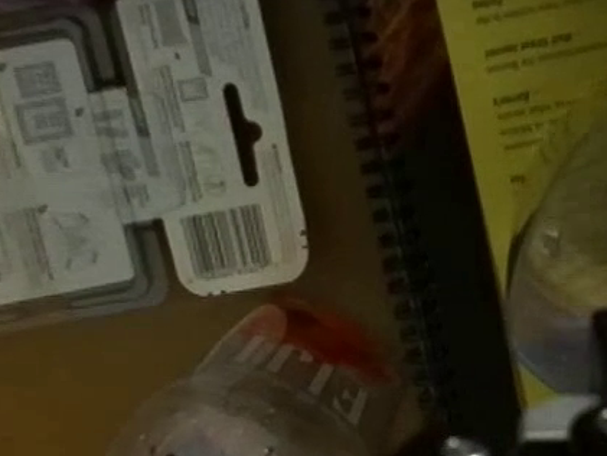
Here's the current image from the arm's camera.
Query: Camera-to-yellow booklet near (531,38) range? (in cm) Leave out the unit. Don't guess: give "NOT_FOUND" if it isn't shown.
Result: 32.5
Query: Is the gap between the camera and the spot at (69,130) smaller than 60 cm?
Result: Yes.
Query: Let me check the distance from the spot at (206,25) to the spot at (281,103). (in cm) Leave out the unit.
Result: 3.4
